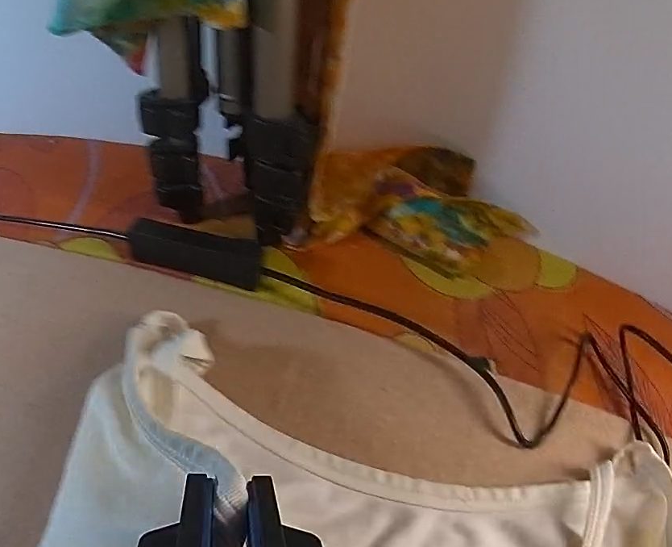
The range from the camera to the point at [10, 211] is 254 mm.
The range from the camera to the point at [449, 269] is 246 mm.
The range from the camera to the point at [94, 203] is 260 mm.
The range from the camera to the point at [255, 536] is 87 mm.
The range from the camera to the point at [570, 344] is 234 mm.
